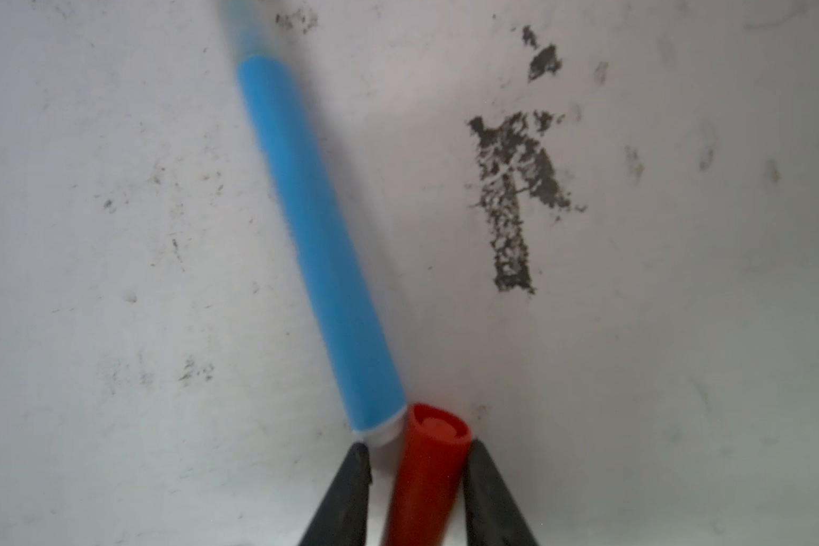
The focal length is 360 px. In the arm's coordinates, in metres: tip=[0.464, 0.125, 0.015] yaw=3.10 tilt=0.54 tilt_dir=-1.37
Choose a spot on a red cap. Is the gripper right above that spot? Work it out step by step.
Red cap: pixel (421, 494)
Spot straight below the gripper: (413, 460)
Error right in the image ~ 0.003 m
Error up in the image ~ -0.004 m
Image right, in the arm's axes = (cos(yaw), sin(yaw)) = (cos(3.10), sin(3.10)) = (-0.999, 0.042)
Image up, in the arm's axes = (-sin(yaw), cos(yaw)) = (-0.042, -0.999)
Move = error right * image right + error up * image up = 0.003 * (-0.999, 0.042) + (-0.004) * (-0.042, -0.999) = (-0.003, 0.004) m
New position = tip + move = (0.464, 0.125) + (-0.003, 0.004) = (0.461, 0.129) m
Length of the move = sqrt((-0.003)**2 + 0.004**2) = 0.005 m
Lined up (within 0.02 m)? 0.005 < 0.02, so yes
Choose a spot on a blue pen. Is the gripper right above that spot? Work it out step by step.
Blue pen: pixel (306, 217)
Spot straight below the gripper: (413, 460)
Error right in the image ~ -0.030 m
Error up in the image ~ 0.061 m
Image right, in the arm's axes = (cos(yaw), sin(yaw)) = (cos(3.10), sin(3.10)) = (-0.999, 0.042)
Image up, in the arm's axes = (-sin(yaw), cos(yaw)) = (-0.042, -0.999)
Move = error right * image right + error up * image up = -0.030 * (-0.999, 0.042) + 0.061 * (-0.042, -0.999) = (0.027, -0.062) m
New position = tip + move = (0.464, 0.125) + (0.027, -0.062) = (0.491, 0.063) m
Length of the move = sqrt(0.027**2 + (-0.062)**2) = 0.068 m
Lined up (within 0.02 m)? 0.068 >= 0.02, so no
